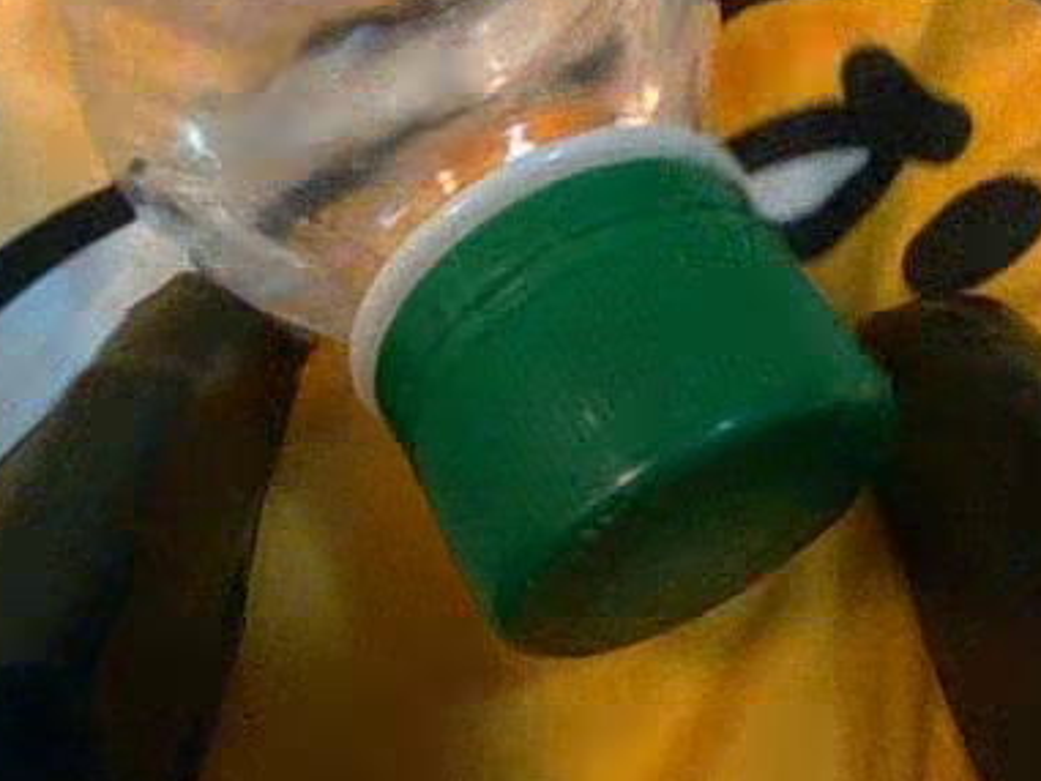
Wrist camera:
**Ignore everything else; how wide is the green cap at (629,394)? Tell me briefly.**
It's about 0.029 m across.

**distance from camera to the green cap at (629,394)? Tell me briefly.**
0.066 m, roughly.

